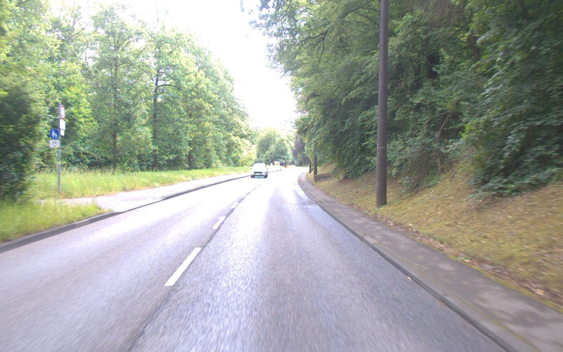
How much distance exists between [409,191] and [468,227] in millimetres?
6979

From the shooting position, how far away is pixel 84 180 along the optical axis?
28052mm

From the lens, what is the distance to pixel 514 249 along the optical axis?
26.0ft

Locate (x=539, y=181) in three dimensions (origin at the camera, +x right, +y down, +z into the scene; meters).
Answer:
(4.87, 0.10, 10.10)

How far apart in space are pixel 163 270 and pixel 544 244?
18.0 ft

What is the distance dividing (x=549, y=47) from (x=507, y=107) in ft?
5.26

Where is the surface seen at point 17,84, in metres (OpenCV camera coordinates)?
(-6.27, -2.08, 12.58)

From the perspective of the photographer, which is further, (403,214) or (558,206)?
(403,214)

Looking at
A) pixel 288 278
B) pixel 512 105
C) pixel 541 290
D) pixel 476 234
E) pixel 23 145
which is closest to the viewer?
pixel 541 290

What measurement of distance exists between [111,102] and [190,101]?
3428cm

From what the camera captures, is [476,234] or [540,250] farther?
[476,234]

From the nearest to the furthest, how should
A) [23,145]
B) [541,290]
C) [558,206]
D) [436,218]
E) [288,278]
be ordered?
[541,290]
[288,278]
[558,206]
[436,218]
[23,145]

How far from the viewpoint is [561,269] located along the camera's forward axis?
659 centimetres

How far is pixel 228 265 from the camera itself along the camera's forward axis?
833cm

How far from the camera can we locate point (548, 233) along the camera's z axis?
7.97 m

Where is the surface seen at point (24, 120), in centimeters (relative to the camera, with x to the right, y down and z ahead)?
(-667, -136, 1374)

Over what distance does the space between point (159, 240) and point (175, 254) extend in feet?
5.73

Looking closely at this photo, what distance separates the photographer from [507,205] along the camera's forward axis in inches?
405

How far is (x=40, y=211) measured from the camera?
39.5ft

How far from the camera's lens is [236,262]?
8496 millimetres

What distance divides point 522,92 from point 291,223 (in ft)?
20.9

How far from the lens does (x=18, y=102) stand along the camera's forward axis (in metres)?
13.0

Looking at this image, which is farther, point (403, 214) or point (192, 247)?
point (403, 214)
